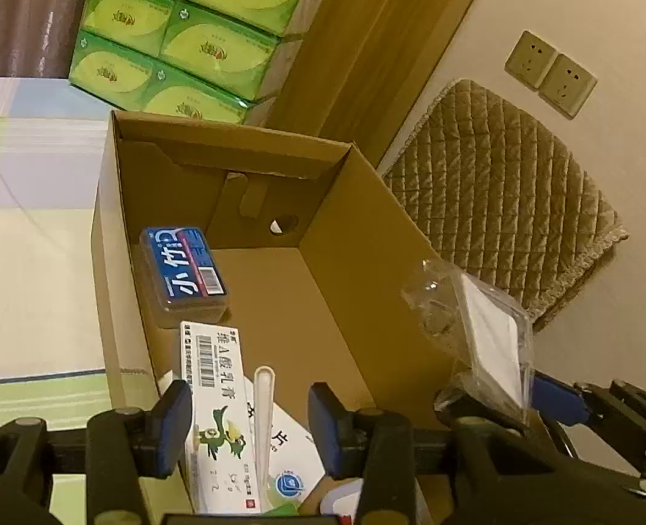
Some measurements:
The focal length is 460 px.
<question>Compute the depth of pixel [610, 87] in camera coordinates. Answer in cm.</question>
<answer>60.2 centimeters</answer>
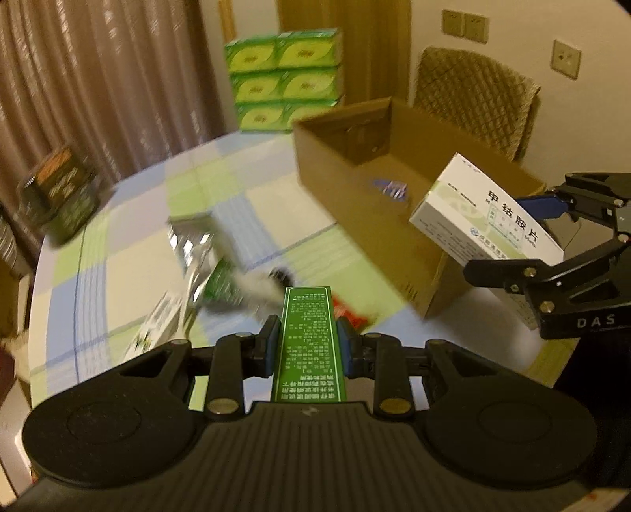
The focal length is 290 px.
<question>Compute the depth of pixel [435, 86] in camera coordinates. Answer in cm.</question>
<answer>78.3 centimeters</answer>
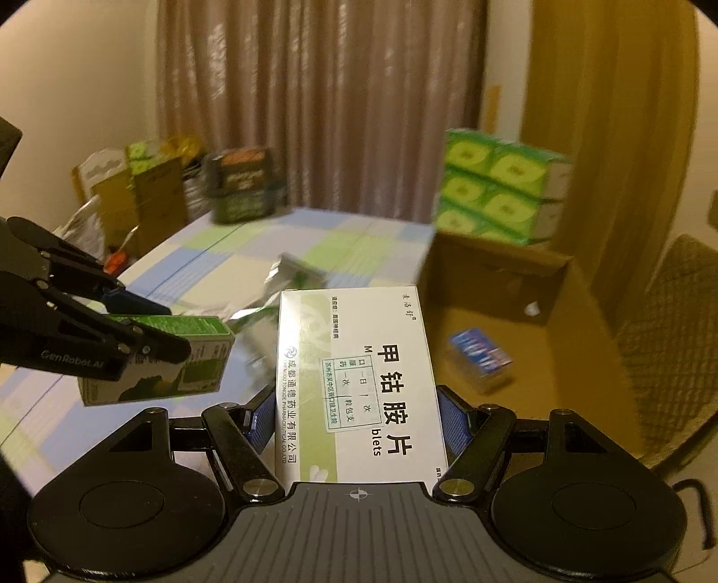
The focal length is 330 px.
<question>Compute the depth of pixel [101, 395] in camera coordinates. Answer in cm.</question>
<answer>15.1 centimeters</answer>
